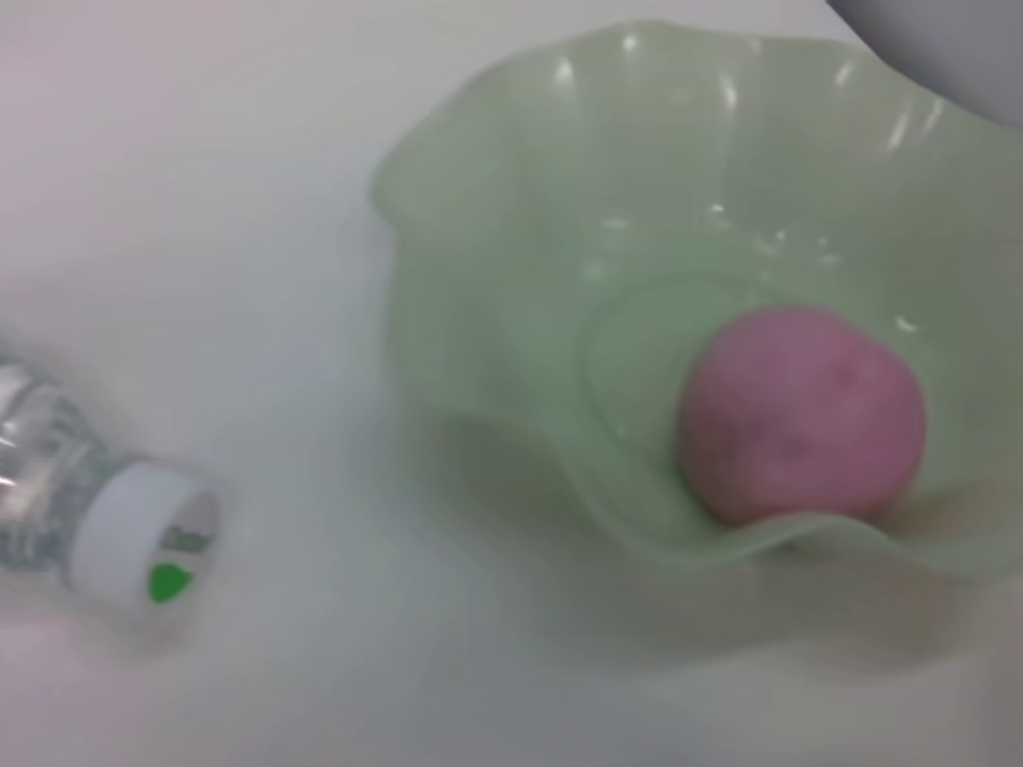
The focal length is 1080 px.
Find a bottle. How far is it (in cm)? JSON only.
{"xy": [76, 514], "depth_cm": 23.3}
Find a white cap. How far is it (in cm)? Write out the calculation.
Pixel: (143, 546)
Edges: (124, 609), (170, 470)
Span in the image = √((170 − 124)² + (609 − 470)²) = 146 px
Actual span ≈ 3.1 cm
Distance = focal length × actual span ÷ span in the image = 1080 × 3.1 ÷ 146 = 22.9 cm
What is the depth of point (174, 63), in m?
0.41
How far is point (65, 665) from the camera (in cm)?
25.3
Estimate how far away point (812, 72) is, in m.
0.36
